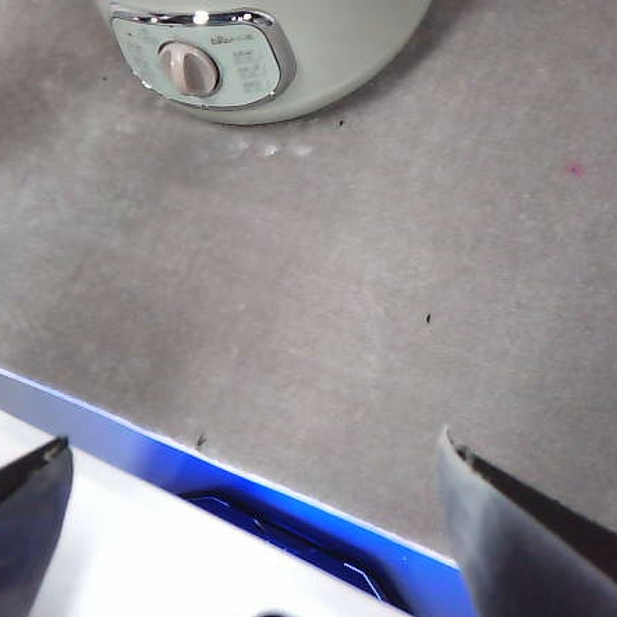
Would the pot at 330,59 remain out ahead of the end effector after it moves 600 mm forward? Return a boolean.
False

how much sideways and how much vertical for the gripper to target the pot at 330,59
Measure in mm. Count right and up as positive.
(+41, +89)

